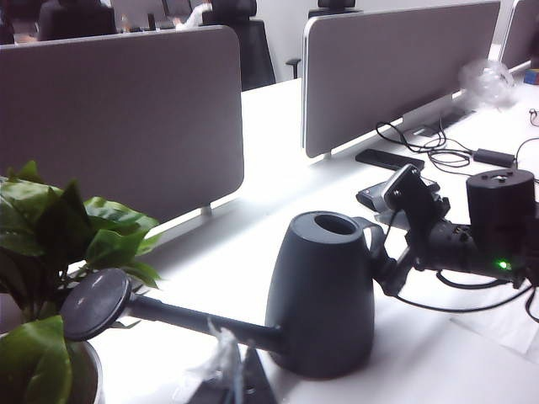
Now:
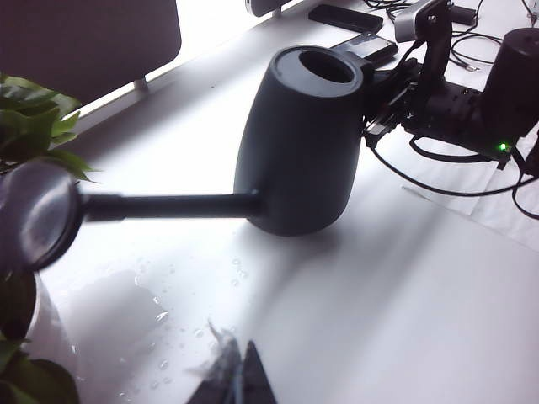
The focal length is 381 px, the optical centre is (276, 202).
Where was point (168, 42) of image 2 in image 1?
[232, 177]
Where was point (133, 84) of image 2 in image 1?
[200, 210]
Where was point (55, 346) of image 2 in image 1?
out of view
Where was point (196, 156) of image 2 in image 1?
[247, 275]
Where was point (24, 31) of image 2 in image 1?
[122, 167]
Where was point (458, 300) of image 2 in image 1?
out of view
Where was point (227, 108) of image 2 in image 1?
[279, 233]
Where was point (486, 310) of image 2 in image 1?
out of view
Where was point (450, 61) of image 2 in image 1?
hidden
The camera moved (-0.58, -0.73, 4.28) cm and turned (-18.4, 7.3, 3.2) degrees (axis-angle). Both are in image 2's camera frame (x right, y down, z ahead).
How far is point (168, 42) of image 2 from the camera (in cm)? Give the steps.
Match in image 1: (232, 177)
Lens distortion: small
With the camera's turn undone = (232, 177) rotated by (18.4, -7.3, -3.2) degrees = (171, 49)
Disparity in y = 49 - 42 = 7 px, too small to triangulate
Estimated depth ≈ 67.1 cm
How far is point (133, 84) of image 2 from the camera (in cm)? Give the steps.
Match in image 1: (200, 210)
Lens distortion: small
With the camera's turn undone = (200, 210) rotated by (18.4, -7.3, -3.2) degrees = (140, 88)
Disparity in x = 140 - 133 = 7 px, too small to triangulate
Estimated depth ≈ 68.1 cm
